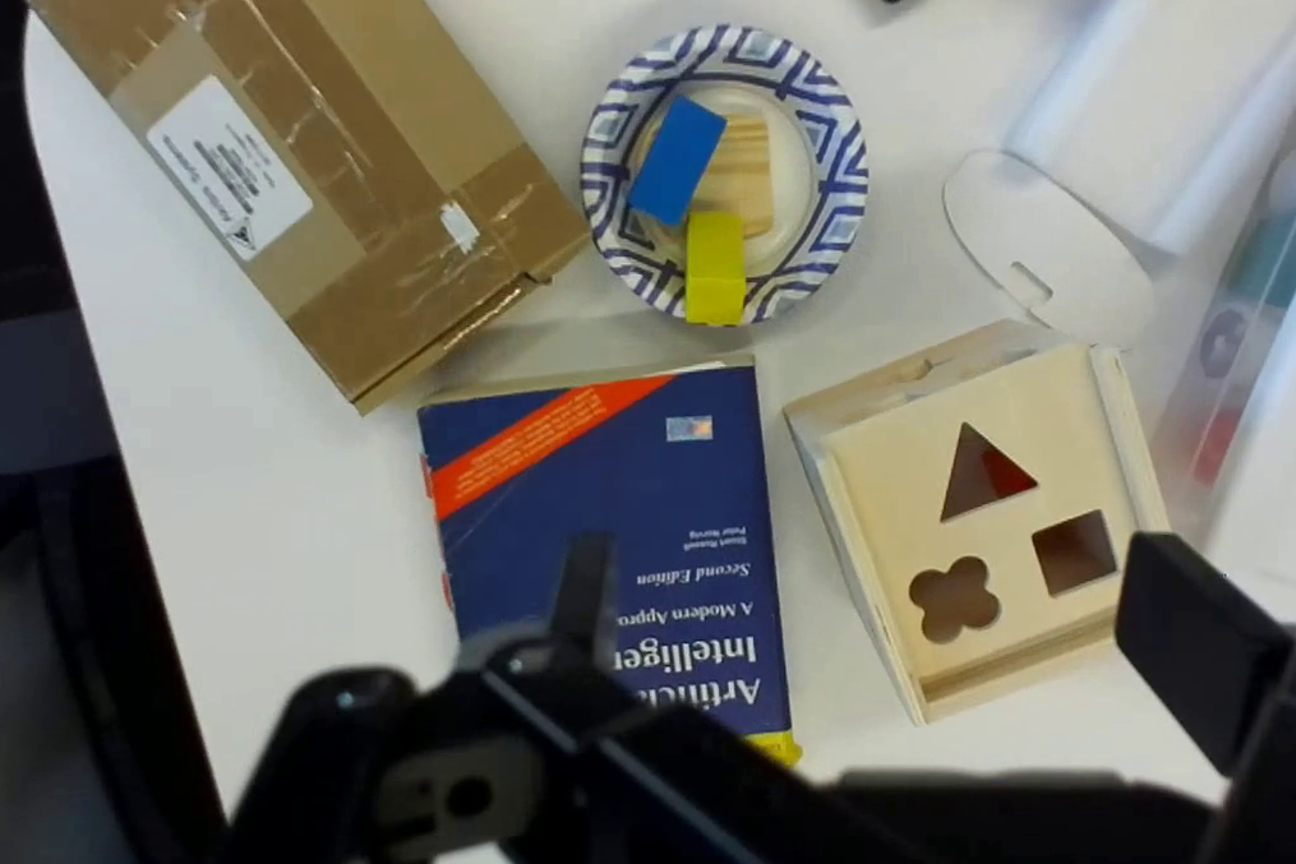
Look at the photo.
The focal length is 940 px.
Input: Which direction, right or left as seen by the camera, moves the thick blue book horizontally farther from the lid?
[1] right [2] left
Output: 2
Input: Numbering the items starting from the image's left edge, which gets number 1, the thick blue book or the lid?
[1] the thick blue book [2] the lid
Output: 1
